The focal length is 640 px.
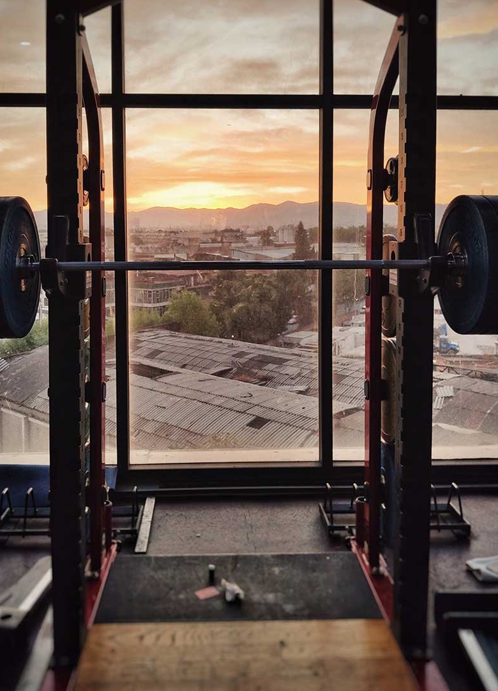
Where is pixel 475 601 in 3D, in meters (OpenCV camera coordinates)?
(0.81, 0.92, 2.33)

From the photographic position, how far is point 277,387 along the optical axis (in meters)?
3.76

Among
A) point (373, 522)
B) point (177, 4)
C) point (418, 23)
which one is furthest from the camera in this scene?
point (177, 4)

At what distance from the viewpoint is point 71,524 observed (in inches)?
81.8

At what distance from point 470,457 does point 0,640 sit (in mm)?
2777

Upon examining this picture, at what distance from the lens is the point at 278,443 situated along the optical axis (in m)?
3.80

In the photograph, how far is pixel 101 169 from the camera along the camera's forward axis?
8.67ft

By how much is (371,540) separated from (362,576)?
0.16 metres

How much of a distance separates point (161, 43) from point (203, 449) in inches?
92.1

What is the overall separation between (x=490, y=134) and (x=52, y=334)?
2.88 meters

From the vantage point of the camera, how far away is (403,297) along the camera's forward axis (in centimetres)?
209

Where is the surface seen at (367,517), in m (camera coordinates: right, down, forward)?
(0.51, 0.74, 2.76)

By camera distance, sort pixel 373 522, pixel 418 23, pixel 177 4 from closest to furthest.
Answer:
1. pixel 418 23
2. pixel 373 522
3. pixel 177 4

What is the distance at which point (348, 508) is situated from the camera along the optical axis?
3355 millimetres

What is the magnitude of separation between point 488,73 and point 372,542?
272 centimetres

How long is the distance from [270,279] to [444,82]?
1507 millimetres

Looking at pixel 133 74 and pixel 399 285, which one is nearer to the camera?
pixel 399 285

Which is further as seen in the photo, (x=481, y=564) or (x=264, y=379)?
(x=264, y=379)

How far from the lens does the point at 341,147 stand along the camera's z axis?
3627 millimetres

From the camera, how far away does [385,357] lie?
8.68ft

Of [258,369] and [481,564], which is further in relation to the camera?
[258,369]

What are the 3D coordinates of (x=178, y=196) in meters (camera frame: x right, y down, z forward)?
(-0.41, -0.87, 3.65)

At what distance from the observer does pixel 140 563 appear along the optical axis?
2.61 m
